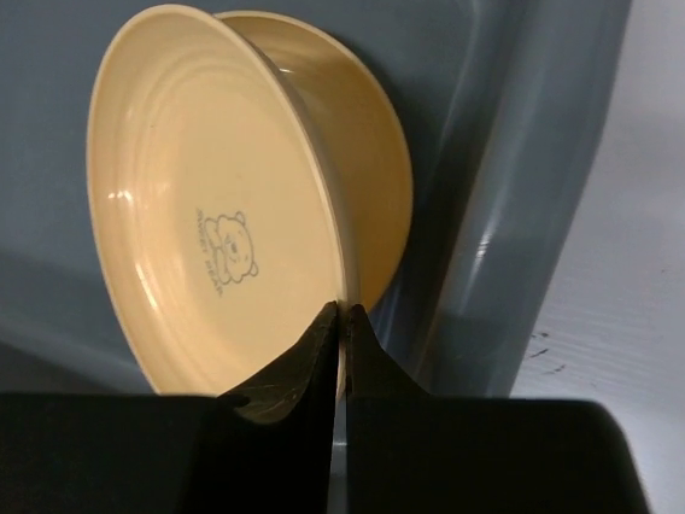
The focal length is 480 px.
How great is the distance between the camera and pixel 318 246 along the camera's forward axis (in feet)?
0.599

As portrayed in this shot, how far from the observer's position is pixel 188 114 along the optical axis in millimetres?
210

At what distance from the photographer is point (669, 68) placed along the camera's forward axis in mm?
242

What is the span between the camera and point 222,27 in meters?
0.158

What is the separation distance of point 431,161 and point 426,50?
0.063m

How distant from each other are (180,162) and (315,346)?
0.507 feet

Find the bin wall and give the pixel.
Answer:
(534,150)

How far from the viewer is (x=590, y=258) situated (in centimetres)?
26.3

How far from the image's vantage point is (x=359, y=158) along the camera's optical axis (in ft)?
0.843

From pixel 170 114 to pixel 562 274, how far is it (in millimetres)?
224

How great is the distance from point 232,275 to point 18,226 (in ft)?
0.779

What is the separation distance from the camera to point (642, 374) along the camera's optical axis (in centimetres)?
26.3

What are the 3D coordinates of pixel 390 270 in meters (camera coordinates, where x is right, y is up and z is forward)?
(0.026, -0.008, 0.261)

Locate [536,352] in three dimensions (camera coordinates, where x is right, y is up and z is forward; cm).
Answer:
(11.6, -5.7, 27.7)

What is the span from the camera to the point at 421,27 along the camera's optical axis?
26.6 centimetres

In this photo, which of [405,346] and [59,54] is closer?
[405,346]

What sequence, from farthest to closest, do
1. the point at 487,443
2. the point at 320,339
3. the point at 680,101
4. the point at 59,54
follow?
1. the point at 59,54
2. the point at 680,101
3. the point at 320,339
4. the point at 487,443

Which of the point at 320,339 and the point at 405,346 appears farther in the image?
the point at 405,346
